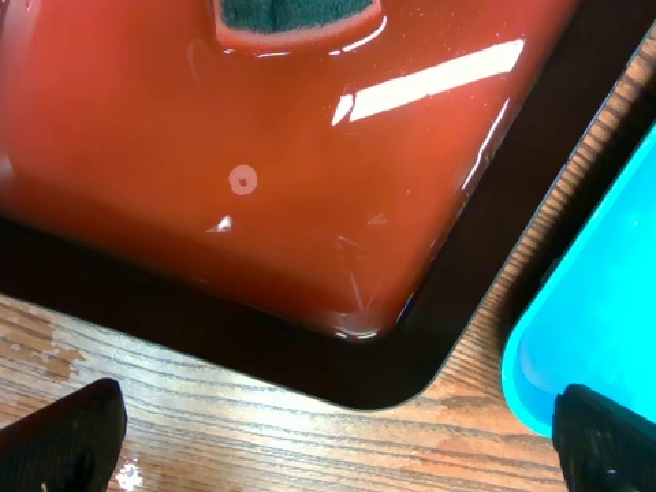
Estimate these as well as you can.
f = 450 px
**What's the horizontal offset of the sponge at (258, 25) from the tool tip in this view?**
27 millimetres left

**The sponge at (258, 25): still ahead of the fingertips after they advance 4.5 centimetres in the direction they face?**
yes

